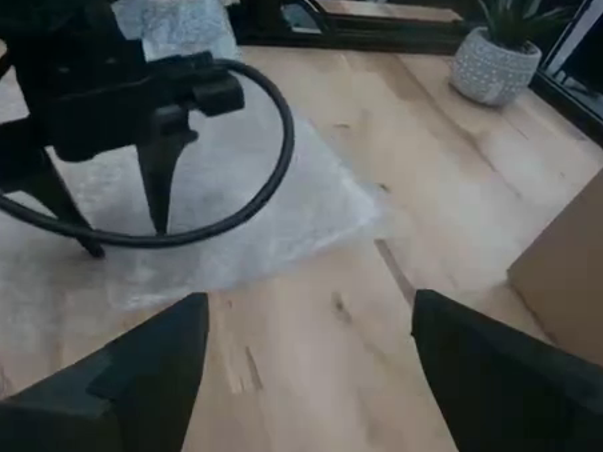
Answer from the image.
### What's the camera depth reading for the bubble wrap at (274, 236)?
12.9 in

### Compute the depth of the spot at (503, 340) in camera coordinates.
3.1 in

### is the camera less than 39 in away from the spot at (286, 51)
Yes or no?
Yes

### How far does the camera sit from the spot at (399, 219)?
14.7 in

